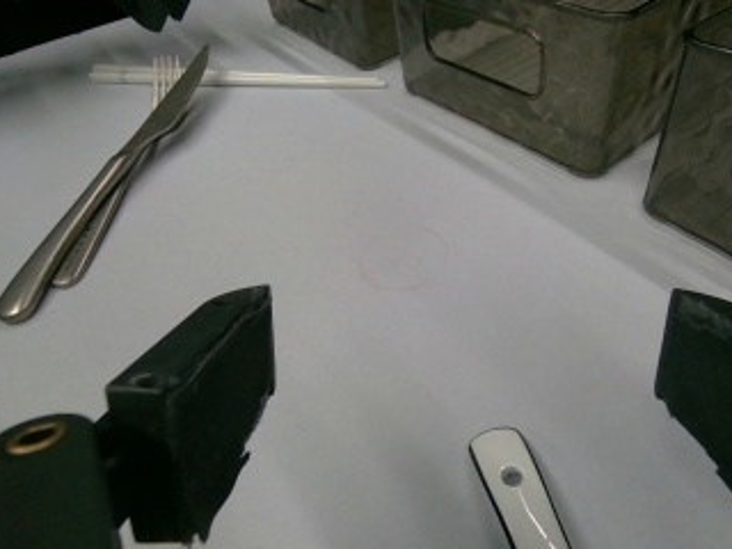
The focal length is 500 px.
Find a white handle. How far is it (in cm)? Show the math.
Position in the image: (506, 463)
Edges: (494, 504), (542, 483)
Apparent size = sqrt((542 - 494)**2 + (504 - 483)**2) = 52 px
Real size ~ 1.5 cm
Distance = focal length * real size / apparent size = 500 * 1.5 / 52 = 14.4 cm
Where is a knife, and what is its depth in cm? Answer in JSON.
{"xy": [21, 298], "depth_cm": 22.4}
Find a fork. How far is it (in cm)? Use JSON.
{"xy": [90, 239], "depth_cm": 25.2}
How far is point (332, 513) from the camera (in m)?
0.151
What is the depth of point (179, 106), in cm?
31.1
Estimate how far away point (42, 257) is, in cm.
23.8
